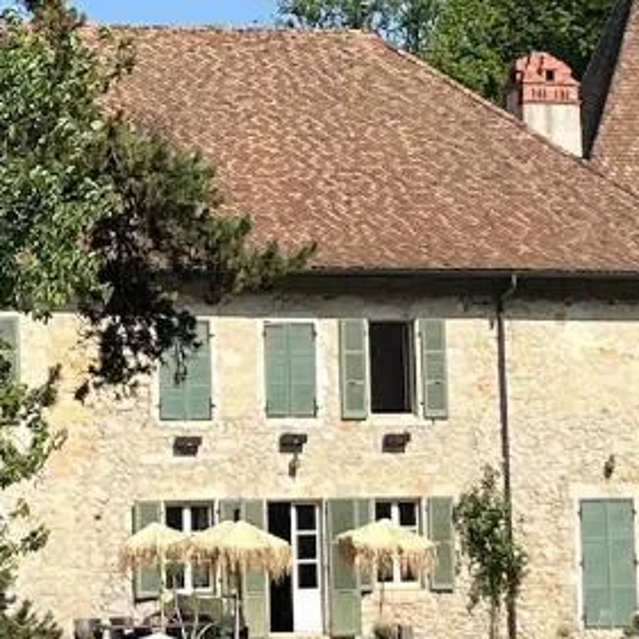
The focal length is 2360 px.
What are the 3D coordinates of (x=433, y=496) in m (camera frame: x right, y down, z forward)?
(1.51, 2.36, 31.57)

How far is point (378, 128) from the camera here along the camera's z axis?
34.4 meters

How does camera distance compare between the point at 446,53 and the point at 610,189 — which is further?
the point at 446,53

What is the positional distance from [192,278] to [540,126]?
15.4 metres

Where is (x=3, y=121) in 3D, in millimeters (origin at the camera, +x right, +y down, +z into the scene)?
(-2157, -1350, 16044)

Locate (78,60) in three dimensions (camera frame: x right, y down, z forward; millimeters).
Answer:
(-1825, -1963, 17797)

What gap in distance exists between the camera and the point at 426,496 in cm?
3157

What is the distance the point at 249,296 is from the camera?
30823 millimetres

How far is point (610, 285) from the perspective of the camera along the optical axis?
32.4 meters

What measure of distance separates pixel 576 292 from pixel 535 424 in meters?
1.91

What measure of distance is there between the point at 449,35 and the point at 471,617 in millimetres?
19707

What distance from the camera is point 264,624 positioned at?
30.7 meters

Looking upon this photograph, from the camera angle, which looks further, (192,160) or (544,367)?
(544,367)

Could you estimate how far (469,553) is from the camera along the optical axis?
31582 mm

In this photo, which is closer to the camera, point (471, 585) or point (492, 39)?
point (471, 585)

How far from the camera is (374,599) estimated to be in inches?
1232

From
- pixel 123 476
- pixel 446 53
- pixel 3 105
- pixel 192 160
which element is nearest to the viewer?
pixel 3 105

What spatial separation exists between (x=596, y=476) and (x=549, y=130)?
6444 millimetres

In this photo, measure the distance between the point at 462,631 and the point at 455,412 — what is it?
290 centimetres

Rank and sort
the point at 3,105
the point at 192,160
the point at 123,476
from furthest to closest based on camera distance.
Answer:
the point at 123,476
the point at 192,160
the point at 3,105

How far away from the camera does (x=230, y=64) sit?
1378 inches

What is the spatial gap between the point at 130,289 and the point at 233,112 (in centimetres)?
1193

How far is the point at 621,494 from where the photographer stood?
32250mm
